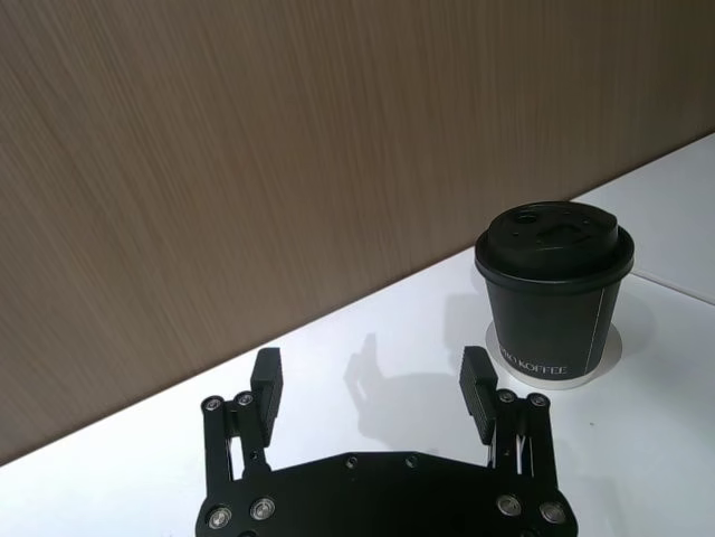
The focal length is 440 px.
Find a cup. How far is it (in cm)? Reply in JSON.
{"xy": [553, 293], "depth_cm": 22.2}
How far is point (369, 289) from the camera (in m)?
0.446
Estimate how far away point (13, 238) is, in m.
0.288
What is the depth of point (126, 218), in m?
0.316
